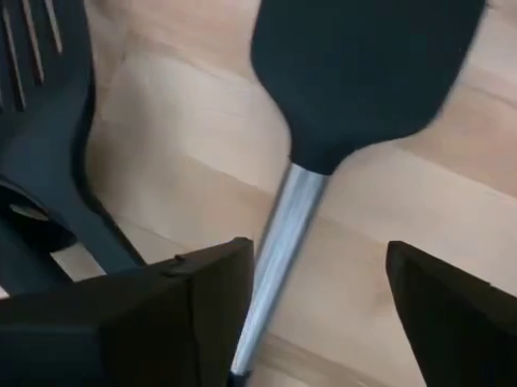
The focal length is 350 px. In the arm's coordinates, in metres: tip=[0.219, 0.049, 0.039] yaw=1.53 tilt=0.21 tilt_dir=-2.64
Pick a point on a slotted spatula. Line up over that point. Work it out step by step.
Slotted spatula: at (3, 81)
Where the gripper would land: (325, 216)
Offset right in the image ≈ -0.119 m
Offset up in the image ≈ 0.056 m
Image right, in the arm's axes = (cos(yaw), sin(yaw)) = (cos(1.53), sin(1.53)) = (0.041, 0.999)
Image up, in the arm's axes = (-sin(yaw), cos(yaw)) = (-0.999, 0.041)
Move = offset right * image right + offset up * image up = -0.119 * (0.041, 0.999) + 0.056 * (-0.999, 0.041) = (-0.061, -0.117) m
Goal = tip + move = (0.219, 0.049) + (-0.061, -0.117) = (0.158, -0.068) m
Distance to move = sqrt((-0.061)^2 + (-0.117)^2) = 0.132 m
Lined up to begin with (within 0.02 m)? 0.132 >= 0.02, so no
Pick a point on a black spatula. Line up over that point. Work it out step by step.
Black spatula: at (359, 65)
Where the gripper would land: (325, 216)
Offset right in the image ≈ 0.011 m
Offset up in the image ≈ 0.061 m
Image right, in the arm's axes = (cos(yaw), sin(yaw)) = (cos(1.53), sin(1.53)) = (0.041, 0.999)
Image up, in the arm's axes = (-sin(yaw), cos(yaw)) = (-0.999, 0.041)
Move = offset right * image right + offset up * image up = 0.011 * (0.041, 0.999) + 0.061 * (-0.999, 0.041) = (-0.060, 0.013) m
Goal = tip + move = (0.219, 0.049) + (-0.060, 0.013) = (0.159, 0.062) m
Distance to move = sqrt((-0.060)^2 + 0.013^2) = 0.061 m
Lined up to begin with (within 0.02 m)? 0.061 >= 0.02, so no
